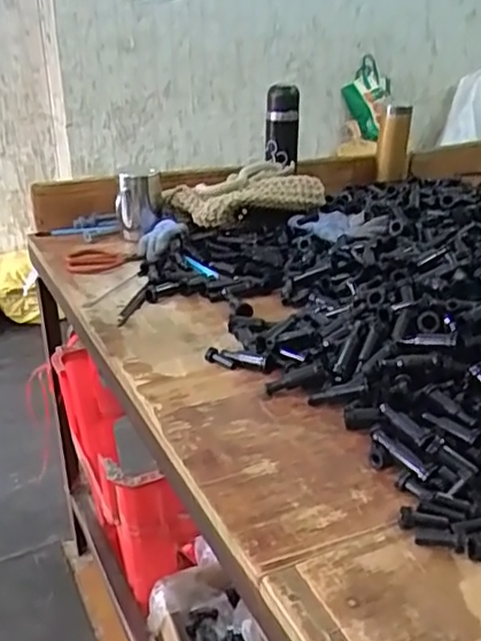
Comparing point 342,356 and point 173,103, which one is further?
point 173,103

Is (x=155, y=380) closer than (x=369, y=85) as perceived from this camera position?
Yes

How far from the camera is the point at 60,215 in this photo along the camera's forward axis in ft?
4.014

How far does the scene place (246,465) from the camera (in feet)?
1.976

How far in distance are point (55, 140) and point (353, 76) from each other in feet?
4.045

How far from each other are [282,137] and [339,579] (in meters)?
0.939

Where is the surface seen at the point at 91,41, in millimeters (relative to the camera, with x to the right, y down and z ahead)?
(-548, -1020, 2474)

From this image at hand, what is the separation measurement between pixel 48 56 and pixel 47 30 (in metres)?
0.117

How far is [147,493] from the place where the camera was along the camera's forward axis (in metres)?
0.959

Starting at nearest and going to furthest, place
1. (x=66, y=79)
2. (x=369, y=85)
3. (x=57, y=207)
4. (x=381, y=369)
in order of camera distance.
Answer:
1. (x=381, y=369)
2. (x=57, y=207)
3. (x=66, y=79)
4. (x=369, y=85)

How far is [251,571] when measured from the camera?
492mm

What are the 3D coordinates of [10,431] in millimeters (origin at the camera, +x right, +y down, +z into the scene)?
(-639, 309, 1831)

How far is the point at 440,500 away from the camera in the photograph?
539mm

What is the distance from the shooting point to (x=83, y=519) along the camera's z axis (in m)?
1.392

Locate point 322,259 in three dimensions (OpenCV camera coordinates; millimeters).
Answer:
(121, -91, 992)

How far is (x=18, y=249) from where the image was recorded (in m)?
2.720

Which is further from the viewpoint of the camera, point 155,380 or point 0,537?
point 0,537

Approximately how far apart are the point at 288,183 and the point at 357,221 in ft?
0.434

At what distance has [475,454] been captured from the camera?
569mm

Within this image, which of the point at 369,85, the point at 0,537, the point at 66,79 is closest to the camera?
the point at 0,537

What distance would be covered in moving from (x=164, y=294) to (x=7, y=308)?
1510mm

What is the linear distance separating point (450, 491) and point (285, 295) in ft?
1.408

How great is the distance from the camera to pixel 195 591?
3.579 feet
